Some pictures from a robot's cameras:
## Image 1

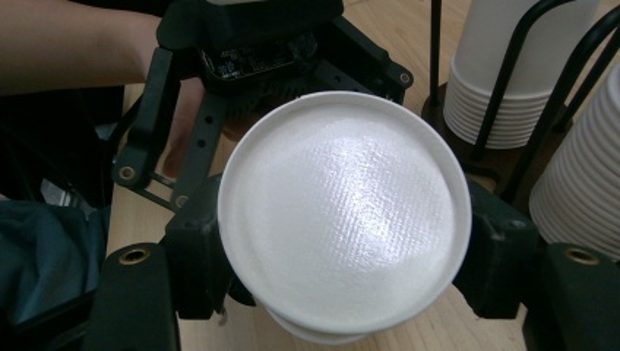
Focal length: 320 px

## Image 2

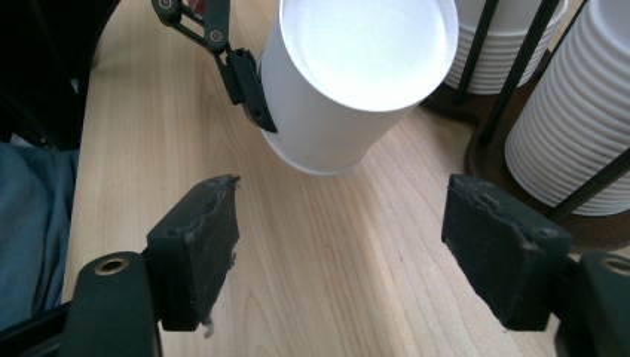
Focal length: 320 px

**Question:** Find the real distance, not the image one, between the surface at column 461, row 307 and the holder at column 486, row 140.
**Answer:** 10.7 cm

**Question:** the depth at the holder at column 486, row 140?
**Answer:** 21.1 cm

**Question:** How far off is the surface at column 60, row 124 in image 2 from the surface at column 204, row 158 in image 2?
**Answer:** 25.8 cm

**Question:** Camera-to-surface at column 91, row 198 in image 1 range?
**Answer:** 42.3 cm

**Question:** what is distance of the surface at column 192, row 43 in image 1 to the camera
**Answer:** 12.5 cm

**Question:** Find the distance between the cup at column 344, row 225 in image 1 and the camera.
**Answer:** 7.3 cm

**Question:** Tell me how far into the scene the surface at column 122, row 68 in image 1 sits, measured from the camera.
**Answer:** 22.6 cm

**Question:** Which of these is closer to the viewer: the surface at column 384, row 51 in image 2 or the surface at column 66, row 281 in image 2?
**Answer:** the surface at column 384, row 51 in image 2

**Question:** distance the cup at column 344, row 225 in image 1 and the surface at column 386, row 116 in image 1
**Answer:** 3.0 cm

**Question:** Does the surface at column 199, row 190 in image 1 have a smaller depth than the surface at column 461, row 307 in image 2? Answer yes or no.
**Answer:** yes

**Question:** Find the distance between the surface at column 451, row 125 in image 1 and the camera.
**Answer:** 25.2 cm

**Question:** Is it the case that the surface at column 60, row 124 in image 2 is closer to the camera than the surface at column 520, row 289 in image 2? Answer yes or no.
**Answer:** no

